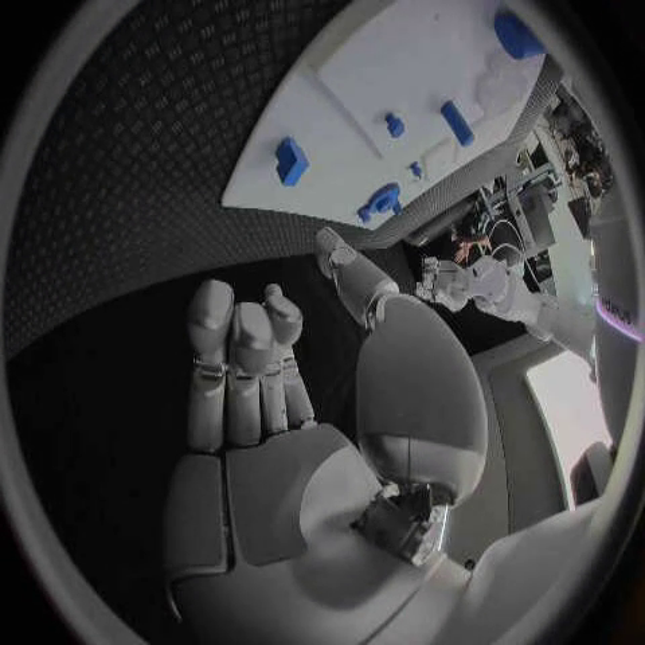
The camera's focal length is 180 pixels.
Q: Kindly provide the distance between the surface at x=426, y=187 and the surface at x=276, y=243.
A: ~33.5 cm
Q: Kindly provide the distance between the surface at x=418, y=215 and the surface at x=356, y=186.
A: ~44.3 cm
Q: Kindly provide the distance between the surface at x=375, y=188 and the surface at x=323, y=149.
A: ~14.1 cm
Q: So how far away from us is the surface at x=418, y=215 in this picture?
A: ~51.8 cm
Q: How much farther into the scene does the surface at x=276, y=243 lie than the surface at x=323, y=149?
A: ~13.1 cm
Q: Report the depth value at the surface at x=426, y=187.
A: ~31.0 cm
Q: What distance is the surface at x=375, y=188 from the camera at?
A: ~24.0 cm
